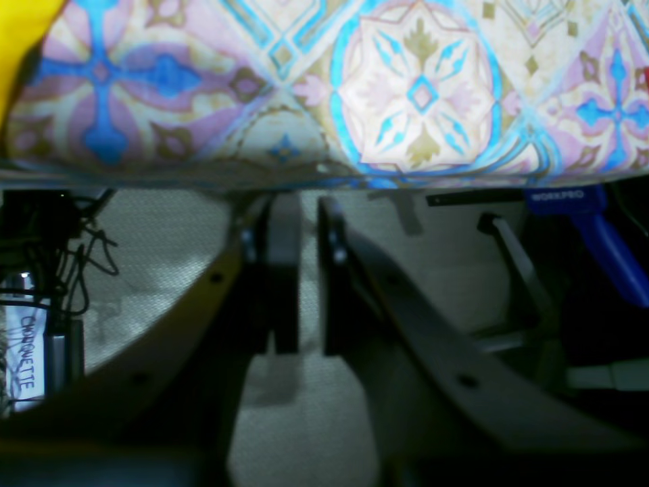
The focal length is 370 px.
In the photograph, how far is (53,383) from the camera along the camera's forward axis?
0.68 m

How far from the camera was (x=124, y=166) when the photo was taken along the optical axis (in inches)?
4.85

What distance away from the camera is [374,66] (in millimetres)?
149

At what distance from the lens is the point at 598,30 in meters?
0.20

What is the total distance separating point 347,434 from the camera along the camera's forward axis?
96.7cm

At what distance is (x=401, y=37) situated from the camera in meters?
0.15

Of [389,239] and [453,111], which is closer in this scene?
[453,111]

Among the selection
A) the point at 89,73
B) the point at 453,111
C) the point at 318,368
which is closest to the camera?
the point at 89,73

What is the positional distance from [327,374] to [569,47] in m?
0.87

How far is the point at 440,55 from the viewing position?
0.16m

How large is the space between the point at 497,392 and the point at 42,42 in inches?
5.83

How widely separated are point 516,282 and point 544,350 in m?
0.21

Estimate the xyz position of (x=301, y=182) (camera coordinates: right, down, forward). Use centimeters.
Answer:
(-1.0, -2.5, 15.5)

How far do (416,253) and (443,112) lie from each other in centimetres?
91.5

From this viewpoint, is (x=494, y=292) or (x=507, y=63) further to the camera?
(x=494, y=292)

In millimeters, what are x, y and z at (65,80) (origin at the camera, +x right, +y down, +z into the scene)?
(-81, -51, 111)

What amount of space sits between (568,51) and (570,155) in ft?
0.17

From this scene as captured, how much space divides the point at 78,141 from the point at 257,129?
0.06 meters

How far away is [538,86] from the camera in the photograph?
0.615 ft

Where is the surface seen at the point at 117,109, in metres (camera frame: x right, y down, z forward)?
(-0.067, -0.043, 0.117)

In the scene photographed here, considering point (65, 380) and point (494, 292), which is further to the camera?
point (494, 292)

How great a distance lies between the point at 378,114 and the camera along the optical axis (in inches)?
5.94

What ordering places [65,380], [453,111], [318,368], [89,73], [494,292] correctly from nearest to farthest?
[89,73], [453,111], [65,380], [318,368], [494,292]
